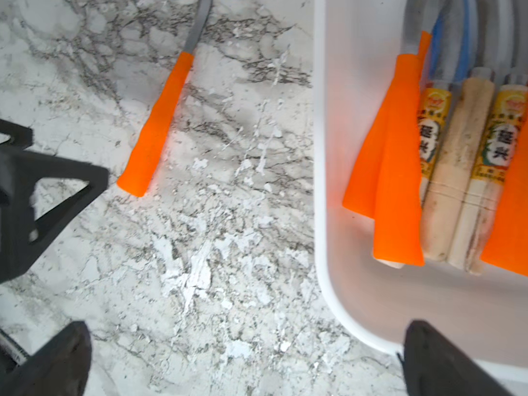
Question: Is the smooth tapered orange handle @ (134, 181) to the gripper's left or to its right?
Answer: Left

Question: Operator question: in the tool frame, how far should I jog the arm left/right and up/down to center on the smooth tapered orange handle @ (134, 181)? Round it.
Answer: 0.11 m left and 0.08 m down

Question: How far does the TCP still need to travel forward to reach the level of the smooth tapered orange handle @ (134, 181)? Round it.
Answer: About 0.22 m

